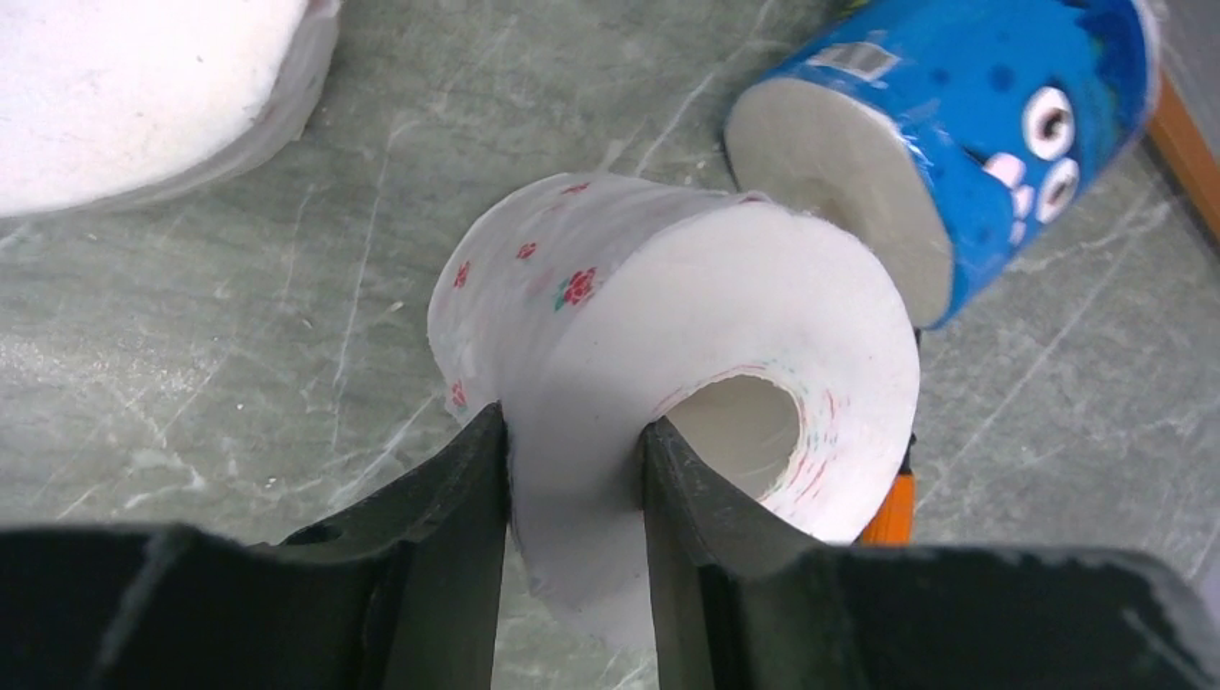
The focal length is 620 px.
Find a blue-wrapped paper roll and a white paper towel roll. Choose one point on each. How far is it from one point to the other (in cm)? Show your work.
Blue-wrapped paper roll: pixel (934, 128), depth ≈ 18.0 cm
White paper towel roll: pixel (642, 301), depth ≈ 12.3 cm
Gap across the image ≈ 10.4 cm
Depth gap = 18.0 − 12.3 = 5.7 cm
Straight-line distance = √(gap across the image² + depth gap²) = √(10.4² + 5.7²) = 11.9 cm
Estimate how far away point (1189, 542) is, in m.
0.565
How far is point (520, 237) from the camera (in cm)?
18.0
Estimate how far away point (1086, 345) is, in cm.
41.8
